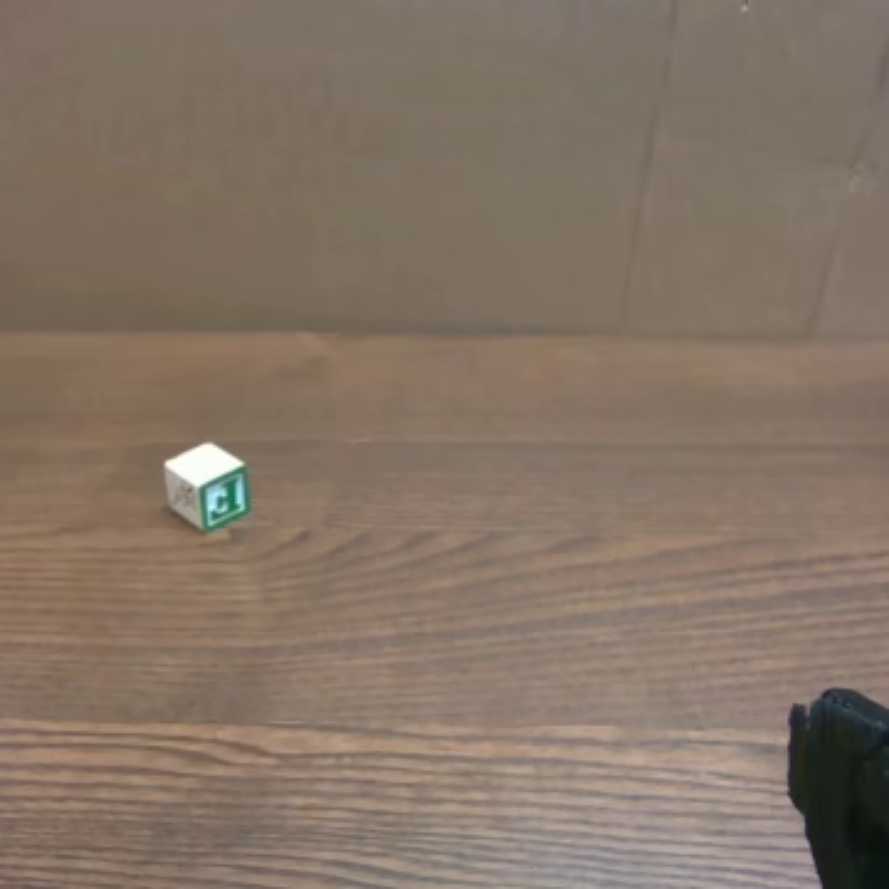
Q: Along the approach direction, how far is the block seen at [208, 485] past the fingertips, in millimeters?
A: Approximately 268 mm.
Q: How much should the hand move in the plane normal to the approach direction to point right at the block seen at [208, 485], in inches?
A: The gripper should go 3 in left and 5 in down.
